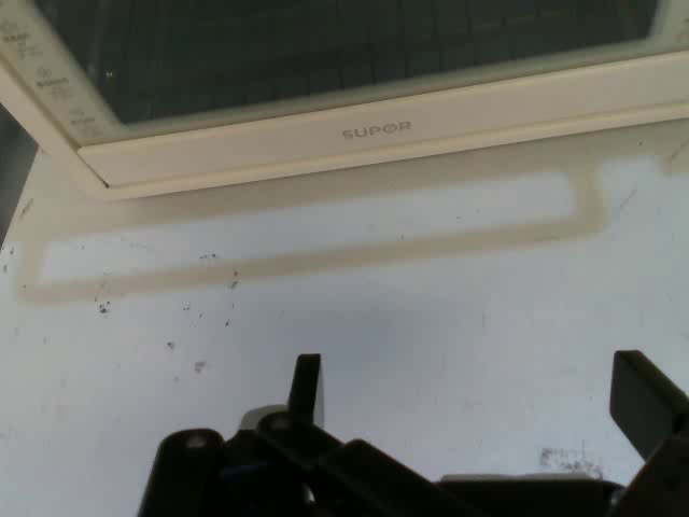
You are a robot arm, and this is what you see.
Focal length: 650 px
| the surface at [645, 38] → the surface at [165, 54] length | 274 mm |
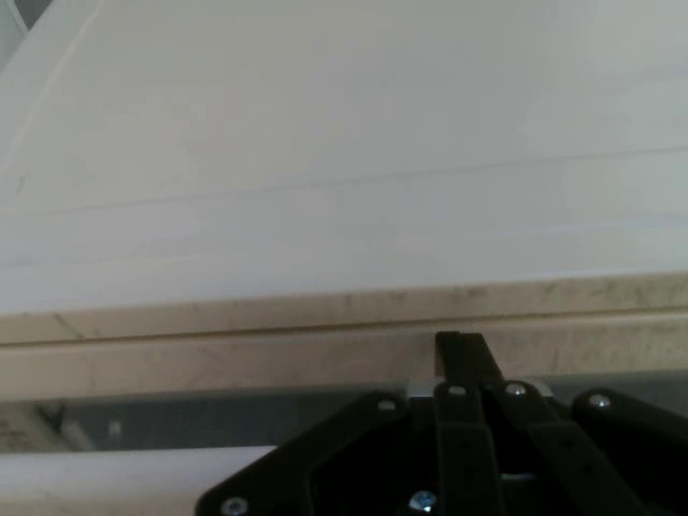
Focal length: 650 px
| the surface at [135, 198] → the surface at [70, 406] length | 88 mm |
